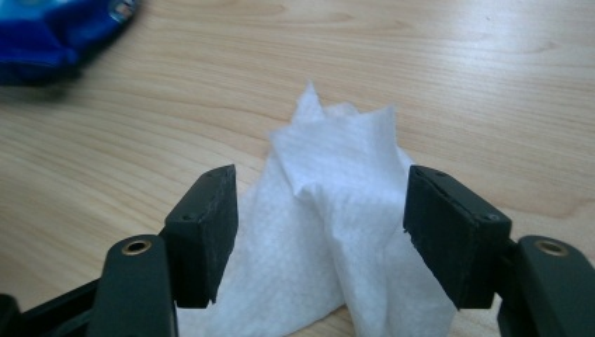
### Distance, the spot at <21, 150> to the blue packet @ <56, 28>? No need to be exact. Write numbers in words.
Eight centimetres

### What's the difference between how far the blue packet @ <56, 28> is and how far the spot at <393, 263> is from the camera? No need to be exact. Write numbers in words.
Six centimetres

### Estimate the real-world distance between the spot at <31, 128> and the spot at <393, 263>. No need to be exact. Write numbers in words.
Twenty-two centimetres

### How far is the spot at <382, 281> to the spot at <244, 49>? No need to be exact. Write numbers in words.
Sixteen centimetres

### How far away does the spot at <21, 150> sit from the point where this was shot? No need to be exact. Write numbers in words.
Eighteen centimetres

